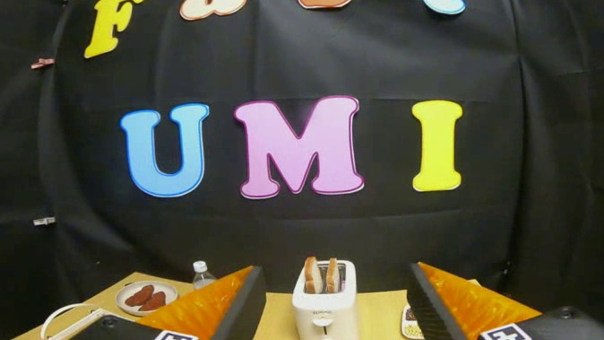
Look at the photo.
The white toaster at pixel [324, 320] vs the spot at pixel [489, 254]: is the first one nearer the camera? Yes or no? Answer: yes
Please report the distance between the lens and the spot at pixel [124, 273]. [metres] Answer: 0.880 metres
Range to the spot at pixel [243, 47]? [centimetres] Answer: 79.9 centimetres
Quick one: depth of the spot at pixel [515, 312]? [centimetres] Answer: 7.4 centimetres
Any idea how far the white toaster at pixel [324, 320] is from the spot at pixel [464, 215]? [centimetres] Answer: 60.5 centimetres
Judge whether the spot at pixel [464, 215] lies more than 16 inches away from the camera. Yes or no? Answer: yes
